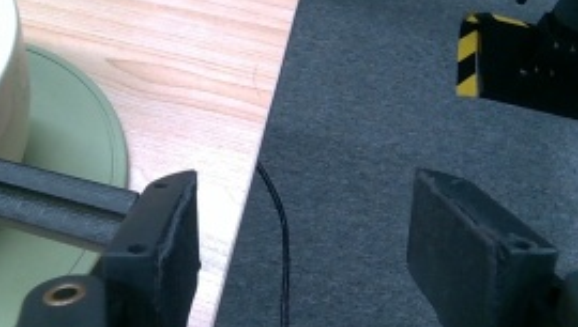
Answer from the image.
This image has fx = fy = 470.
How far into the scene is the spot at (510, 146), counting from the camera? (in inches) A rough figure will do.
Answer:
45 in
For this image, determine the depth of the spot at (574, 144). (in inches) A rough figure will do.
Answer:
47 in
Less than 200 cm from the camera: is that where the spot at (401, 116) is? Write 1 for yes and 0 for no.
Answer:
1
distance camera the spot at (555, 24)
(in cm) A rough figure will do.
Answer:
121 cm
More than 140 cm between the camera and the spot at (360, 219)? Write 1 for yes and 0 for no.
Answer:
0
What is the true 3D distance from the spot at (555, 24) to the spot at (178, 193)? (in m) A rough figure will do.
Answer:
1.37 m
